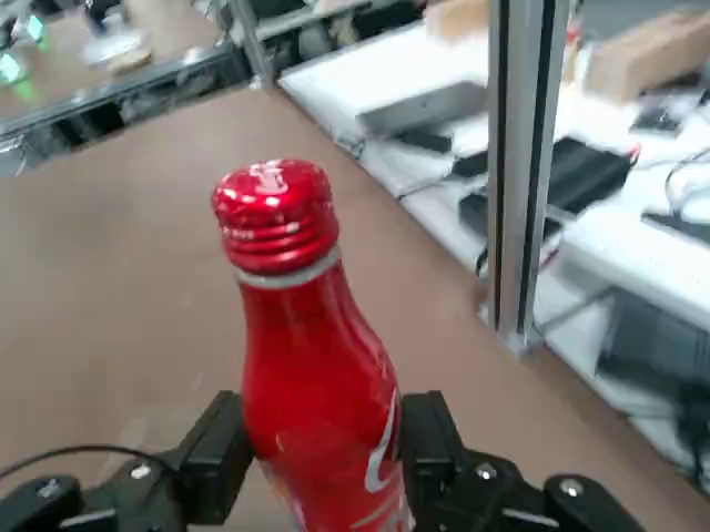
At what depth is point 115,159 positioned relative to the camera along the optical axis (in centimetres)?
117.1

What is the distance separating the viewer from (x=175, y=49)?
6.282ft

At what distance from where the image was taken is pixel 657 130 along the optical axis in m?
0.768

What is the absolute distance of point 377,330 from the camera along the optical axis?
579 mm

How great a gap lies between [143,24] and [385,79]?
6.699ft

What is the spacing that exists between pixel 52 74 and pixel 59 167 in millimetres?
1244

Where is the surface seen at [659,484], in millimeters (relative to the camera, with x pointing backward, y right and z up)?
(-391, 276, -197)

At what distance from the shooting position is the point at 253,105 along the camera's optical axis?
1.243 meters

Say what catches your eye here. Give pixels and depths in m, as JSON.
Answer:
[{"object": "bottled Coca-Cola", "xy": [305, 388], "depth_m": 0.108}]

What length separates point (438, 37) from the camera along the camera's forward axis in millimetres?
1303

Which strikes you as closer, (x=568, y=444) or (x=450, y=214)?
(x=568, y=444)

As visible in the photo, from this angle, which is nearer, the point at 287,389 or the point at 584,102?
the point at 287,389

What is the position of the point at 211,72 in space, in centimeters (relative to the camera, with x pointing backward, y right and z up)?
(-346.3, -119.5, 161.1)

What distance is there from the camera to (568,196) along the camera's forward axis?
602mm

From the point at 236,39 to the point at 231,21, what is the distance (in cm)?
17.9

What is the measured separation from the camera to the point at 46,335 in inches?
27.90

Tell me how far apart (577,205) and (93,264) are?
0.859 meters
